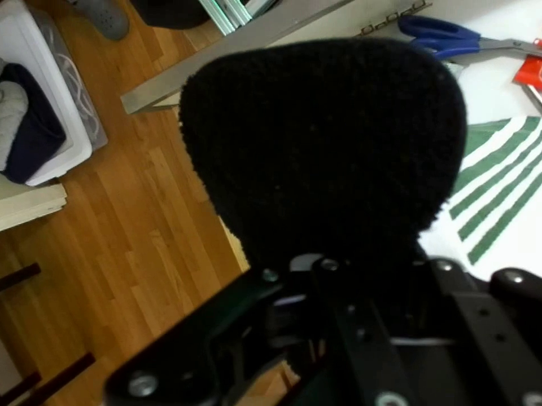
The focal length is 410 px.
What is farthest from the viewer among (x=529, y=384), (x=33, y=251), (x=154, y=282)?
(x=33, y=251)

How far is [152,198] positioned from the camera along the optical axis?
1.636 meters

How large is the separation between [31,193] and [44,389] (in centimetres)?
87.7

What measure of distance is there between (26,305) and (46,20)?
146.8cm

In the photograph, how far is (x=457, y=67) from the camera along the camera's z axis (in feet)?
1.339

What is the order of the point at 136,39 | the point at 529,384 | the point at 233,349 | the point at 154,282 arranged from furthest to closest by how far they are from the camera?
1. the point at 154,282
2. the point at 136,39
3. the point at 233,349
4. the point at 529,384

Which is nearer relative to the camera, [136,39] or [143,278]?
[136,39]

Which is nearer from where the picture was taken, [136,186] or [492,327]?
[492,327]

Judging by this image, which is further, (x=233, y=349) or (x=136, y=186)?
(x=136, y=186)

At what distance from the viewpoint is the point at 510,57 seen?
401 millimetres

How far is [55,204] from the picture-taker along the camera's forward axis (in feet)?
5.962

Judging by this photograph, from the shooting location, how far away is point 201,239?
1.592 metres

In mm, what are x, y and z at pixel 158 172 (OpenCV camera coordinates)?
(-423, -114, 1585)

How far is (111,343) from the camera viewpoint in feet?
6.579

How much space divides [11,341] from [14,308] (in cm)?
26.2

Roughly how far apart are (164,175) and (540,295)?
1.551m

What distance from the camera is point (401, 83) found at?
0.330 ft

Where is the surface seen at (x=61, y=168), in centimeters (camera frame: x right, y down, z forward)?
(-80.4, -13.1, 162.3)

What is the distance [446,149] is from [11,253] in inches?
96.68

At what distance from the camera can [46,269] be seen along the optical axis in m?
2.051

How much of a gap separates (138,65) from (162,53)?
0.118 meters

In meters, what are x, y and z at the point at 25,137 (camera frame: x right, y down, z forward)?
(-0.873, -0.232, 1.511)

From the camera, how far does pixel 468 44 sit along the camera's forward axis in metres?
0.396
